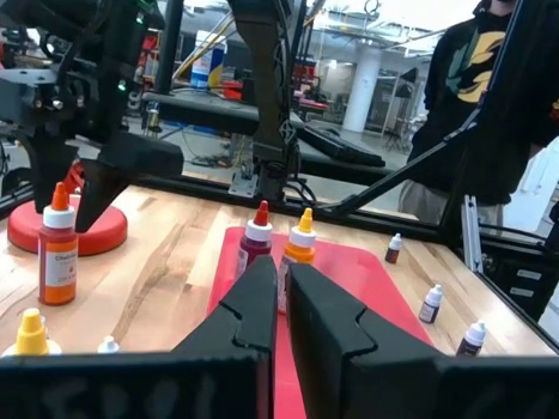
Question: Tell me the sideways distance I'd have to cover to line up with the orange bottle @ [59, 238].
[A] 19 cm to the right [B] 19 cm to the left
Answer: B

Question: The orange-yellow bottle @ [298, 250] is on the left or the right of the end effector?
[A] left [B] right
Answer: B

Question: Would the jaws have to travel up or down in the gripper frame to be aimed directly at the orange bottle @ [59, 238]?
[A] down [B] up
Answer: A

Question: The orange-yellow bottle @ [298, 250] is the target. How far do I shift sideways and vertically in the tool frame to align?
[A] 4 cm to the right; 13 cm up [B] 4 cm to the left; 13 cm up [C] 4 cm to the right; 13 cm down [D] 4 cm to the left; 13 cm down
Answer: C

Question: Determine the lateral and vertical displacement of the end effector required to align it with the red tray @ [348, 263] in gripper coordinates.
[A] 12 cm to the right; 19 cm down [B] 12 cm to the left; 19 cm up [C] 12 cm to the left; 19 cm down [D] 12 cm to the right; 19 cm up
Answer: A

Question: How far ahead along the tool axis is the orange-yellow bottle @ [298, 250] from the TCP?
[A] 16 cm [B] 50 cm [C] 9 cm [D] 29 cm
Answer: D

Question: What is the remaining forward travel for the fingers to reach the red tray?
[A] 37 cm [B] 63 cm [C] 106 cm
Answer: A

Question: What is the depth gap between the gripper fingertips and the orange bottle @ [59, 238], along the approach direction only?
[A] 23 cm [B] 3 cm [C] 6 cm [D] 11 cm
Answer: A

